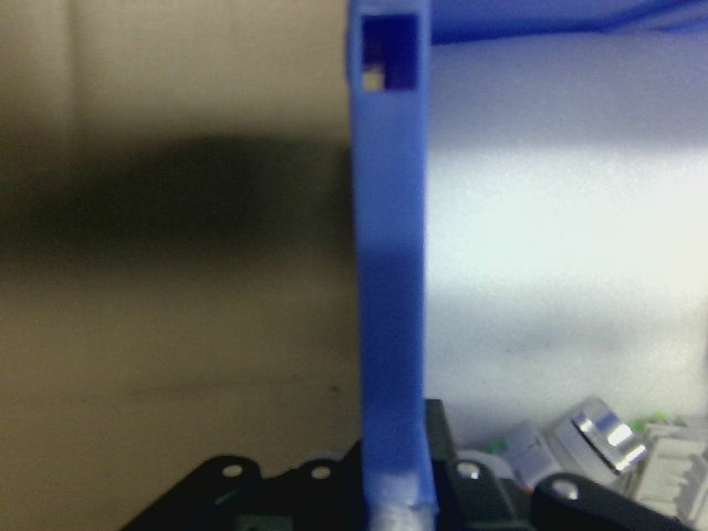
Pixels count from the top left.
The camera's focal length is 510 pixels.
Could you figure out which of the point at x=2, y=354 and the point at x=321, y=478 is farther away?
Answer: That's the point at x=2, y=354.
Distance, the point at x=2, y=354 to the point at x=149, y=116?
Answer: ~6.0 inches
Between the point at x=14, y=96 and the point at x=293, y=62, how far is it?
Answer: About 5.5 inches.
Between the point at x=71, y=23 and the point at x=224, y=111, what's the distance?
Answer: Around 3.2 inches, point to point.
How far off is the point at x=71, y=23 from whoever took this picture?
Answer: Roughly 9.8 inches from the viewpoint.
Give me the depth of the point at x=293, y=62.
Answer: That's 10.5 inches.
